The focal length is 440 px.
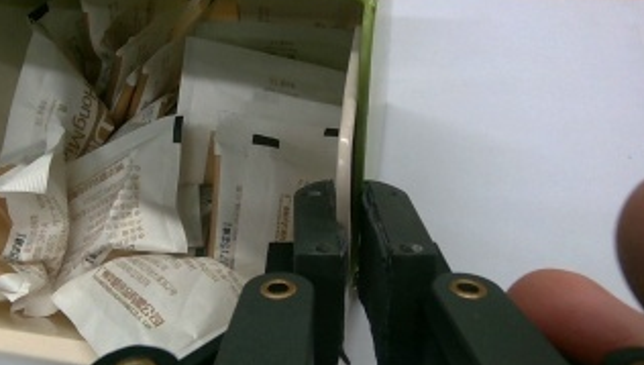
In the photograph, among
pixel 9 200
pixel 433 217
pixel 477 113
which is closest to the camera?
pixel 9 200

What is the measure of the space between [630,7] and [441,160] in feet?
0.62

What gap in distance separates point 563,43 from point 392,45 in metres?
0.10

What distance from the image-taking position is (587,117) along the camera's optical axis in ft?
0.78

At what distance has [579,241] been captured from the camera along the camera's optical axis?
0.19 meters

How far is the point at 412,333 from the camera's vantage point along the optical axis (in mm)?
75

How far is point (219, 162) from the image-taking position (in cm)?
12.3

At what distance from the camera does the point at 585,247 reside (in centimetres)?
19.1

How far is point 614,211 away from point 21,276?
230 mm

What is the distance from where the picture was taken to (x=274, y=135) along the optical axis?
12.7 cm

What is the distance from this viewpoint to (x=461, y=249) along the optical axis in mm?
194

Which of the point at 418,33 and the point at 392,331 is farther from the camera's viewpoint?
the point at 418,33

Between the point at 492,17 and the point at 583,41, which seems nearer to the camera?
the point at 583,41

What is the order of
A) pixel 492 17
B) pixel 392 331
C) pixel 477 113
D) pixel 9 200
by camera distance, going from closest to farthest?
pixel 392 331
pixel 9 200
pixel 477 113
pixel 492 17

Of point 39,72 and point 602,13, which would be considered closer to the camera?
point 39,72

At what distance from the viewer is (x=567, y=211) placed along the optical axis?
20.3 cm

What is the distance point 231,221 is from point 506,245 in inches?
5.12

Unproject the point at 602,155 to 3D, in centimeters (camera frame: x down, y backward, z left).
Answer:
(-1.3, -22.1, -13.8)

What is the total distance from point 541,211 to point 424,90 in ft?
0.32

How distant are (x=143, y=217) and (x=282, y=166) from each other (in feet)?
0.13

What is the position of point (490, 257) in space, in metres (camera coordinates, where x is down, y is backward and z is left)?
(0.032, -0.191, -0.072)

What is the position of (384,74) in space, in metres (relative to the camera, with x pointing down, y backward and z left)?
(-0.066, -0.273, -0.038)

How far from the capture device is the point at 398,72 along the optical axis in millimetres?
273
